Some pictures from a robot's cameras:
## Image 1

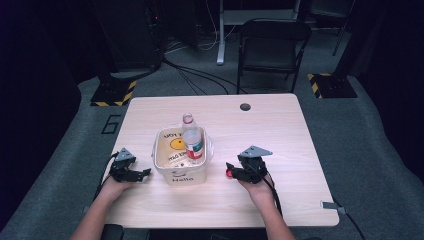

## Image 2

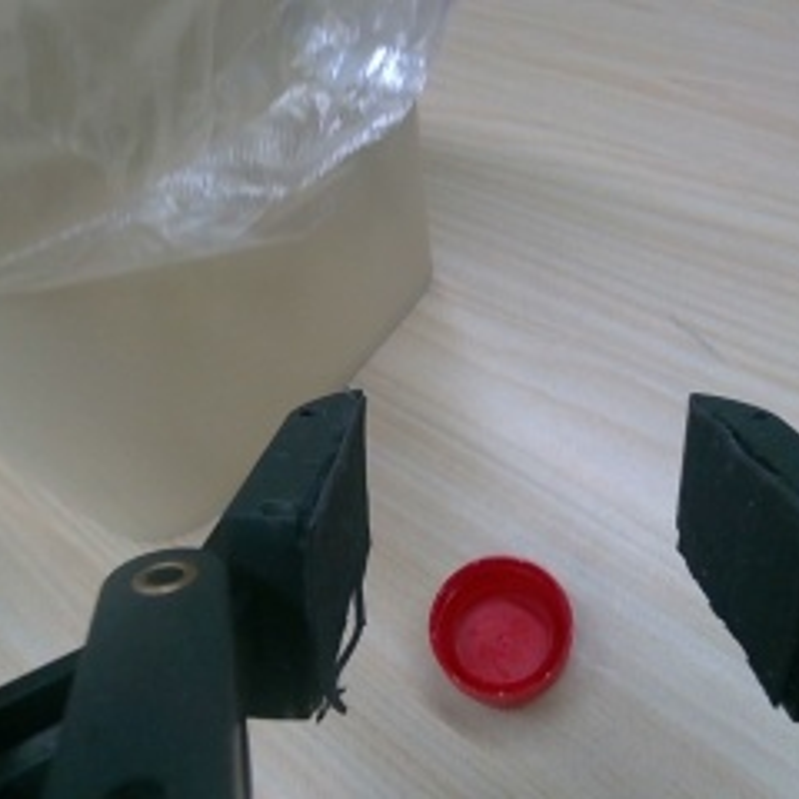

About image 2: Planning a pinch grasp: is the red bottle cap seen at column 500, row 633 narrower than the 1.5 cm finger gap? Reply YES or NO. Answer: NO.
